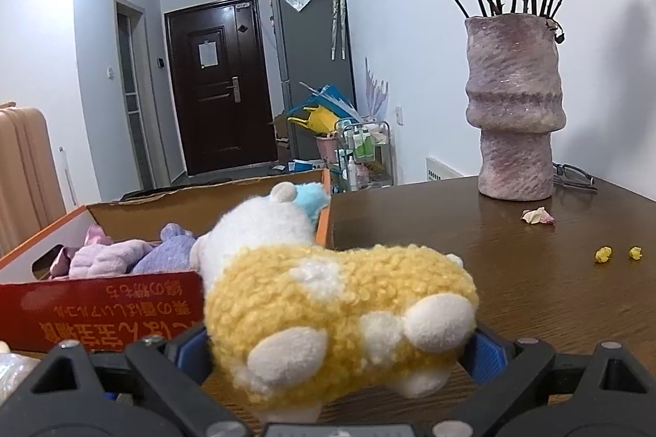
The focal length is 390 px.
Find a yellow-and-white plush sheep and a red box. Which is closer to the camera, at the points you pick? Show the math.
Yellow-and-white plush sheep: pixel (334, 309), depth ≈ 10.9 cm
Red box: pixel (96, 309), depth ≈ 22.7 cm
Compare the depths: 10.9 < 22.7
Answer: yellow-and-white plush sheep
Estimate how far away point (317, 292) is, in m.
0.110
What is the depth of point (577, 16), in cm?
49.2
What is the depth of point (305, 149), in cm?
297.8
